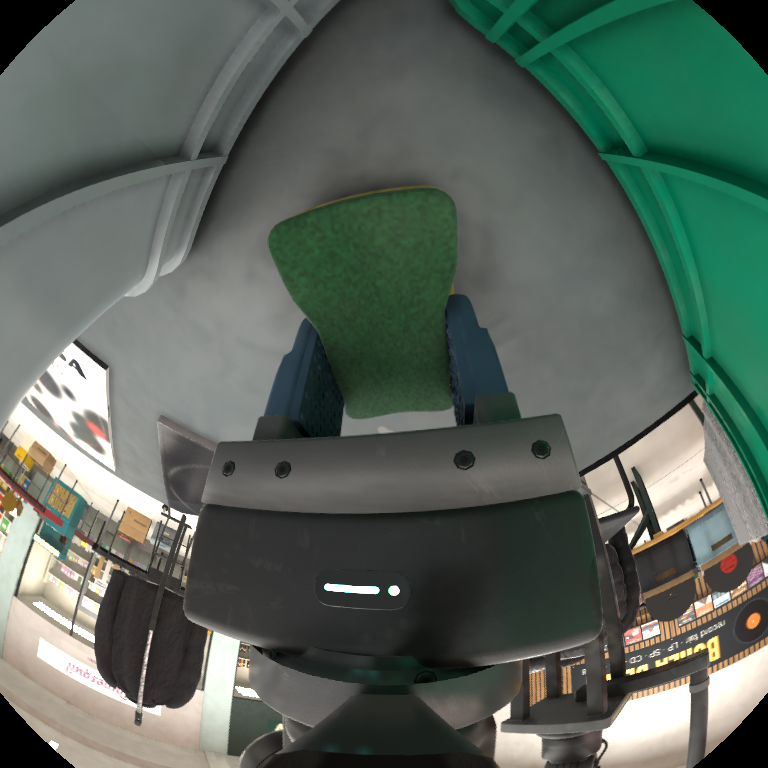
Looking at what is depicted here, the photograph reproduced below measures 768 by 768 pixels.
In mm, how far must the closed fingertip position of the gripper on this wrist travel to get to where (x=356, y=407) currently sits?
35

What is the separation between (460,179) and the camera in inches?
4.15

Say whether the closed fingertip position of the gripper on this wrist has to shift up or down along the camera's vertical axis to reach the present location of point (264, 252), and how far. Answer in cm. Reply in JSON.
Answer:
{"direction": "up", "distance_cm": 4.6}

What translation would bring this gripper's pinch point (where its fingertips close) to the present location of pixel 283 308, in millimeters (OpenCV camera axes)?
(-58, -21, 25)

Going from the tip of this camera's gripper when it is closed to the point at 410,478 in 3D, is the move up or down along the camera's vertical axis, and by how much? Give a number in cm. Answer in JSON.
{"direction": "down", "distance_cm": 4.1}

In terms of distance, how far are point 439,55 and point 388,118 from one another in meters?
0.039

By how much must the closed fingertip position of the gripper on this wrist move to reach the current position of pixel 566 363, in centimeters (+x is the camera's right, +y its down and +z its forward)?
(11.7, 0.7, 4.0)

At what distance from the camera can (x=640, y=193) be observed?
3.06 inches

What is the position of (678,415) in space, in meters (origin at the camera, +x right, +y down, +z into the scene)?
(1.522, 0.163, 0.989)

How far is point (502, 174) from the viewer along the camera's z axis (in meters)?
0.101

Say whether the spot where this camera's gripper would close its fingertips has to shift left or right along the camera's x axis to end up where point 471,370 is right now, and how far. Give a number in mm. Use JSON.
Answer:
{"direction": "right", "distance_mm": 23}

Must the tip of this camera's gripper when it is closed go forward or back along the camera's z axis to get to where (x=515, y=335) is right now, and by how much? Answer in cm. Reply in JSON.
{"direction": "forward", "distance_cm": 2.9}

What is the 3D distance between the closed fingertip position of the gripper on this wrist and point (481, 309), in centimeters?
5.7

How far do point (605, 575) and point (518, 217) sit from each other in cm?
61.6

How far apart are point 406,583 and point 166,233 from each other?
0.454ft

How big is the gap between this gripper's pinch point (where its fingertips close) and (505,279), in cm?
6.8

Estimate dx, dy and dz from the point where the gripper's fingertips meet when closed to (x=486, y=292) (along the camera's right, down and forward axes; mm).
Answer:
(50, -27, 13)

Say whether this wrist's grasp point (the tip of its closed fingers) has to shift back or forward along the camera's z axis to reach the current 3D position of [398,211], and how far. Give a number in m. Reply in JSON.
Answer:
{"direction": "back", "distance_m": 0.049}

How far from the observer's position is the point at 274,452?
7.2cm

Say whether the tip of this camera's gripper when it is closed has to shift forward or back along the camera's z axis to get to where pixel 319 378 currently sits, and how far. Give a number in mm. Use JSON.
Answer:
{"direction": "back", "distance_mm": 23}
